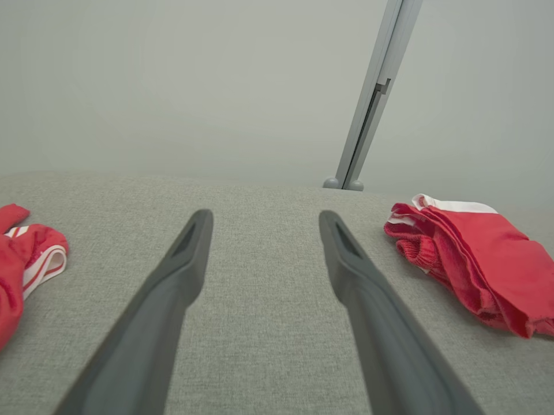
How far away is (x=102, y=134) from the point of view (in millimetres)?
640

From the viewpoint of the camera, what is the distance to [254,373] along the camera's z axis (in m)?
0.188

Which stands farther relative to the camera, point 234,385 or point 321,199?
point 321,199

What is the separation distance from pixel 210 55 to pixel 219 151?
0.212m

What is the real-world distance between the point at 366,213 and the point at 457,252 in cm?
14.0

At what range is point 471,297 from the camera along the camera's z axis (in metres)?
0.237

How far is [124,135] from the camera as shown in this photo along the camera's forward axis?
0.645m

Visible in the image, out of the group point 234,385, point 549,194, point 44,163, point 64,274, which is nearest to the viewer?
point 234,385

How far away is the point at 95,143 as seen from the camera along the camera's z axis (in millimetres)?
652

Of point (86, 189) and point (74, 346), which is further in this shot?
point (86, 189)

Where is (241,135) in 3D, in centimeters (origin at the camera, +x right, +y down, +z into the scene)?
(-8.5, -17.1, 66.7)

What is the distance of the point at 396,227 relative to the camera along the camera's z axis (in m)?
0.319

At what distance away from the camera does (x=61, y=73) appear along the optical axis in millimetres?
560

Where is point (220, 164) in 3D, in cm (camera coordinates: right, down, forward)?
(-14.4, -10.8, 70.5)

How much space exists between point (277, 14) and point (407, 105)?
354 mm

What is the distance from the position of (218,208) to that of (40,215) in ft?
0.617

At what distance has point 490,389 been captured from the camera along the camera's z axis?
0.201m

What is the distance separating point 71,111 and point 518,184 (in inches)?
46.37

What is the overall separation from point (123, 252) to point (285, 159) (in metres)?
0.506

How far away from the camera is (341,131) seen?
678 mm

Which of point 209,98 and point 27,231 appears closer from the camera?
point 27,231

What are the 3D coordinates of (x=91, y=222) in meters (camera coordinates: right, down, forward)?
(-0.195, 0.016, 0.291)

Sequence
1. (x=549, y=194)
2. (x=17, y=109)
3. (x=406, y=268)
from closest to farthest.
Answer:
1. (x=406, y=268)
2. (x=17, y=109)
3. (x=549, y=194)
